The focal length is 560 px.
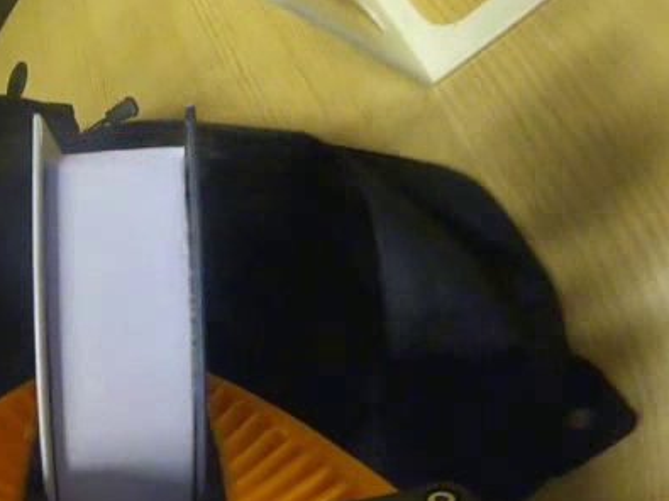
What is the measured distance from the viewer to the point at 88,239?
11.5cm

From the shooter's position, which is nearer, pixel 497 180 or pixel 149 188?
pixel 149 188

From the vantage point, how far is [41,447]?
0.10 meters

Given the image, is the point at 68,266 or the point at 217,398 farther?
the point at 217,398

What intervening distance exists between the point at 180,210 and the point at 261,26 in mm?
245

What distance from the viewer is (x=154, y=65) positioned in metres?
0.38

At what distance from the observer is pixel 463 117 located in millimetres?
257

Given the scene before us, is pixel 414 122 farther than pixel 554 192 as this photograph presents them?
Yes

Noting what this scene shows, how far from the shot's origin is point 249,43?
1.065ft

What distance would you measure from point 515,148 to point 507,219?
0.04 metres

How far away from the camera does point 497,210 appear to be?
0.24 metres

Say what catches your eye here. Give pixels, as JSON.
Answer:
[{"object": "schoolbag", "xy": [373, 281]}]

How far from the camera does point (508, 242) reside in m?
0.24

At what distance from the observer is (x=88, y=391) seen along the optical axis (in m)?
0.11

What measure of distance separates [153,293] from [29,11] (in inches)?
24.00

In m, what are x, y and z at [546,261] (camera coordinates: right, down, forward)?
(0.099, 0.009, 0.236)

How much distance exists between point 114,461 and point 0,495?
0.096ft

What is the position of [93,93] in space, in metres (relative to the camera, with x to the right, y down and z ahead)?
(-0.208, -0.158, 0.427)
